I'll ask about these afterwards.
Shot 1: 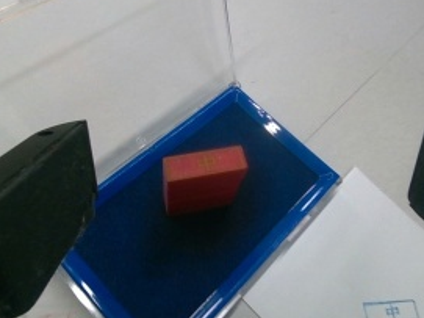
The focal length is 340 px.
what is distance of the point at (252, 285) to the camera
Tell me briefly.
About 0.167 m from the camera.

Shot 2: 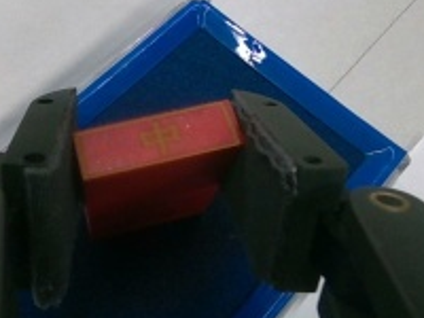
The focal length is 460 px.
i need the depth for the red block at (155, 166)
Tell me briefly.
The depth is 0.081 m.

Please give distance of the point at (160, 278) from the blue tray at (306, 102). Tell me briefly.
The distance is about 0.072 m.

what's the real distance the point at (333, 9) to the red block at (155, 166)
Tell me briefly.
Approximately 0.136 m.

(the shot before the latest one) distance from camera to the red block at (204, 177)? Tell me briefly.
The depth is 0.134 m.

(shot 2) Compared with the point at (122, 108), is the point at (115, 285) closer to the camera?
Yes.

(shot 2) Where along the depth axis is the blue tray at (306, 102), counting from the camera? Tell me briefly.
It's 0.152 m away.

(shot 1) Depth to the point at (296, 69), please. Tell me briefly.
0.240 m or so.

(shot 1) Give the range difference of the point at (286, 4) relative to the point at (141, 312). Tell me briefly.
Just about 0.129 m.

